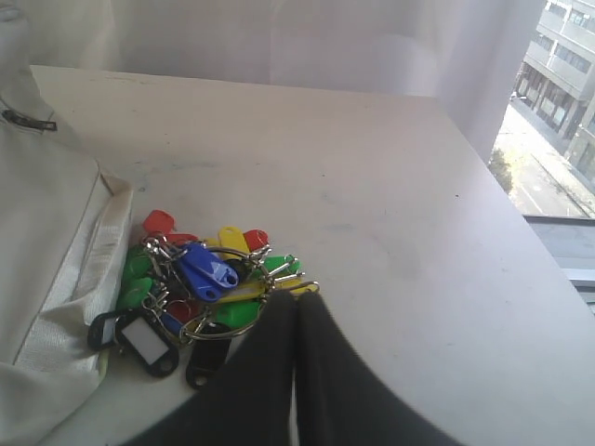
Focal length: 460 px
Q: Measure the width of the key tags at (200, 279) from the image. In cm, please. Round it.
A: 4
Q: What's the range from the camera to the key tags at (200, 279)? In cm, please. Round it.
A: 33
